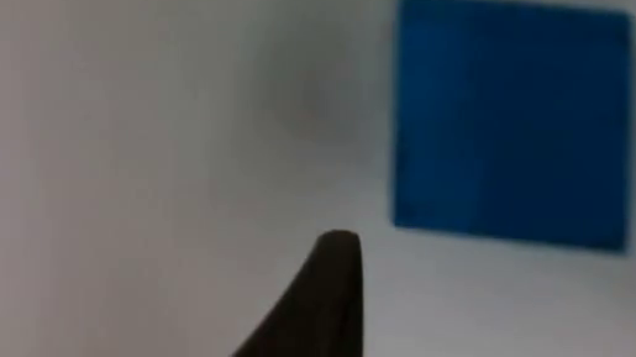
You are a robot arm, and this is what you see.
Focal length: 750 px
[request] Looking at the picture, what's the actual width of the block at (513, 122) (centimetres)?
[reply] It's about 5.0cm across.
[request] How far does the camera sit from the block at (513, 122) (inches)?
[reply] 6.4in.
